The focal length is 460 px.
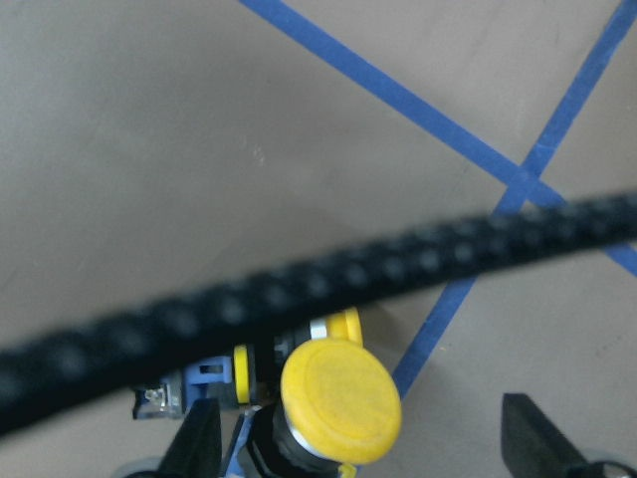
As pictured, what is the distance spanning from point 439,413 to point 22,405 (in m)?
0.17

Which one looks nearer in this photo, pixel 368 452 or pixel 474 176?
pixel 368 452

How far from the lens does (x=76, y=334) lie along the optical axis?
177 millimetres

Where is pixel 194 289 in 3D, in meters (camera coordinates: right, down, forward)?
(-0.050, 0.019, 0.184)

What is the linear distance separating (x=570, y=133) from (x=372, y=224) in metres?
0.10

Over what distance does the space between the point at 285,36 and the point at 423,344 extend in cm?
13.9

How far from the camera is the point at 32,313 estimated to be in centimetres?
17.6

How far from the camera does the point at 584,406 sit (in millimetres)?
208

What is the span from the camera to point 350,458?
0.13 metres

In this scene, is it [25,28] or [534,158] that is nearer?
[25,28]

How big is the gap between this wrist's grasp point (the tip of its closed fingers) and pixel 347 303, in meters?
0.04

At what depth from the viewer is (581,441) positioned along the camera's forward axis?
8.22 inches

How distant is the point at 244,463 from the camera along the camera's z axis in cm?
15.3

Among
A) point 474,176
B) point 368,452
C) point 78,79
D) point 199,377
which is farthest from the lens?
point 474,176

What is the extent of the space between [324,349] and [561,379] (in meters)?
0.13

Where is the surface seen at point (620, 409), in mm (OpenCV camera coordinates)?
(137, 77, 211)

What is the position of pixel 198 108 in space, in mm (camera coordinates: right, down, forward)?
(-48, -52, 181)

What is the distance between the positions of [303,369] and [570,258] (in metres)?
0.14

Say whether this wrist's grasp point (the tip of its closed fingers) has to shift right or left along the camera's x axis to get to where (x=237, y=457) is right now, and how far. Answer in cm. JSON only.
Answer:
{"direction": "left", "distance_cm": 4.1}

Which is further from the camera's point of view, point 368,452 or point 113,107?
point 113,107

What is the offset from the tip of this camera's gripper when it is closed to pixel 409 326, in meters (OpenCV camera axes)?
(0.025, -0.021, 0.036)

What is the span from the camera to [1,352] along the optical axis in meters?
0.17

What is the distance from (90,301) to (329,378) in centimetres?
10.3

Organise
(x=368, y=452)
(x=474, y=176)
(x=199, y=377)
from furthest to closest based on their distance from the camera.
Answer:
(x=474, y=176), (x=199, y=377), (x=368, y=452)

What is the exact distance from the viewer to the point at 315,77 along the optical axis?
18.7 cm

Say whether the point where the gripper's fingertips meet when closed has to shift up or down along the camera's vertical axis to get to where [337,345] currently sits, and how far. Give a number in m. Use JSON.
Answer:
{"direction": "up", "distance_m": 0.025}

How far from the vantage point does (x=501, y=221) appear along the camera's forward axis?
200 millimetres
